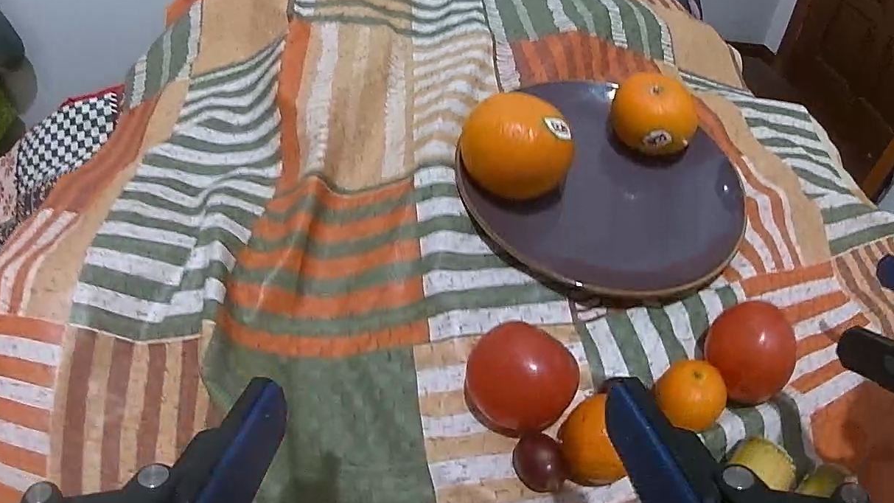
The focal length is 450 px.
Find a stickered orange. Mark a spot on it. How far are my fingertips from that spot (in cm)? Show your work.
Where the fingertips would meet: at (447, 378), depth ≈ 13.1 cm
Stickered orange: at (517, 142), depth ≈ 23.7 cm
Forward = object depth − fingertip depth = 23.7 − 13.1 = 10.6 cm
Right of the fingertips ≈ 3.8 cm
Down from the fingertips ≈ -9.8 cm
Total distance = √(forward² + right² + down²) = √(10.6² + 3.8² + (-9.8)²) = 14.9 cm
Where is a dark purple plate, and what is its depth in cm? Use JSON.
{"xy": [631, 226], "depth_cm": 26.0}
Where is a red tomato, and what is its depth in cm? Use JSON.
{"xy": [750, 345], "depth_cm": 17.0}
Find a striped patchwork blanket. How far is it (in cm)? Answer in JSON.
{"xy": [267, 212], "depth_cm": 26.3}
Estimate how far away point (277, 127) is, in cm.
30.8
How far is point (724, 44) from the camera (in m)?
0.462
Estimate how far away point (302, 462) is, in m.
0.168
